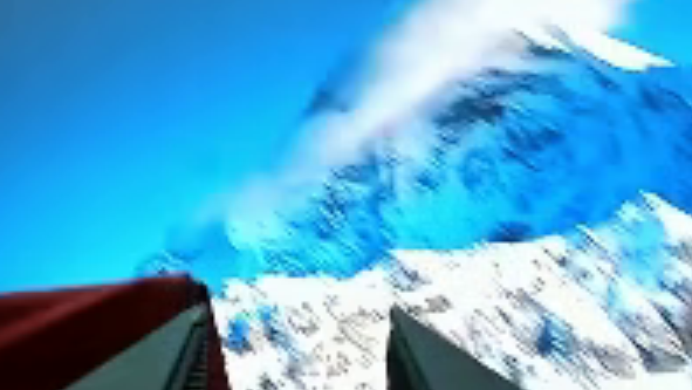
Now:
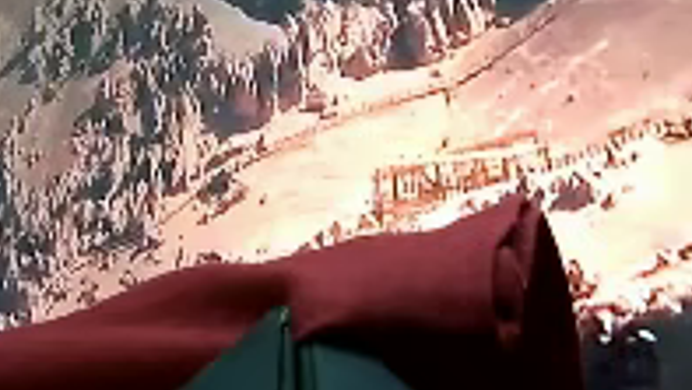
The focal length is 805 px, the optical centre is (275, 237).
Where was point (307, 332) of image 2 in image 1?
on the gripper
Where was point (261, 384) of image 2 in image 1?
on the gripper
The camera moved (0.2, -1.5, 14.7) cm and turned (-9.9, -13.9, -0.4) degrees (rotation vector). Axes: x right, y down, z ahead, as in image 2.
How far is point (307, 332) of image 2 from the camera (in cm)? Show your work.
Same point in image 1: it moves with the camera, so can't triangulate
Estimated depth ≈ 14.9 cm
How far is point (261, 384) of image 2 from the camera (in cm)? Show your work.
Same point in image 1: it moves with the camera, so can't triangulate
Estimated depth ≈ 12.6 cm
